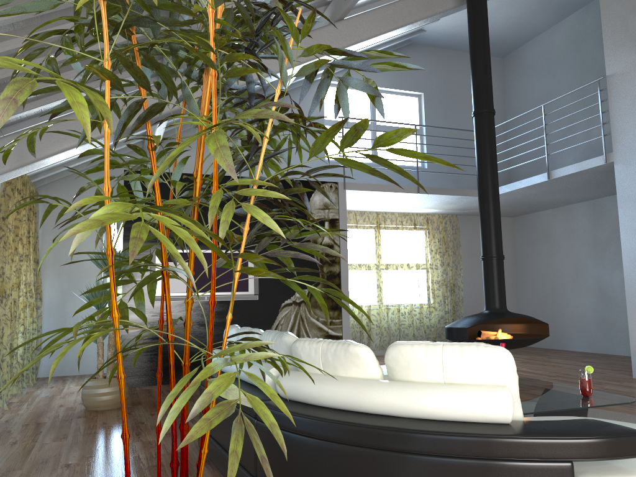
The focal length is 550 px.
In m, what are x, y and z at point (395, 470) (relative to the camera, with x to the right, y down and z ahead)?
(0.26, 0.79, 1.87)

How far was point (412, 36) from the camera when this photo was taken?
9.87 meters

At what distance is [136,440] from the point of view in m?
3.89

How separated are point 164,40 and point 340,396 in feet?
4.73

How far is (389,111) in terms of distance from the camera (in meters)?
10.3

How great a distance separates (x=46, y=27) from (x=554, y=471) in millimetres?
4216

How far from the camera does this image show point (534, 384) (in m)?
3.98

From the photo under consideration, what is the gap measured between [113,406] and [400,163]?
683 centimetres

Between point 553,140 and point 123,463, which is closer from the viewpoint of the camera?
point 123,463

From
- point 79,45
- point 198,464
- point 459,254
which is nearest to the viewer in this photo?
point 198,464

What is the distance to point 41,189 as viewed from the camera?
790cm

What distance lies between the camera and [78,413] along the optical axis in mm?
4924

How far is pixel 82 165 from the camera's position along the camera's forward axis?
804 cm

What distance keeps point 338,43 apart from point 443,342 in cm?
488

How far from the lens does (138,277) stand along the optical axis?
6635 mm

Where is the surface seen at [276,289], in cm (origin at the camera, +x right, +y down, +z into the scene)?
(-54, 66, 723)

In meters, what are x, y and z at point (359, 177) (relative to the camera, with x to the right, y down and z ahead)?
(0.73, -1.07, 9.74)

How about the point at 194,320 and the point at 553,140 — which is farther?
the point at 553,140

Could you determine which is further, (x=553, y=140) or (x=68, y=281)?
(x=553, y=140)

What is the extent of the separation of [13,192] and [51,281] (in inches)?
349

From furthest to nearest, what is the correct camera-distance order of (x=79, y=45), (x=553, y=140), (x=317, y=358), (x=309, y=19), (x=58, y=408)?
(x=553, y=140)
(x=58, y=408)
(x=317, y=358)
(x=79, y=45)
(x=309, y=19)

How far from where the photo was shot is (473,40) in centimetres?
623

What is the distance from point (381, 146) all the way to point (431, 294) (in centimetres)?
2020
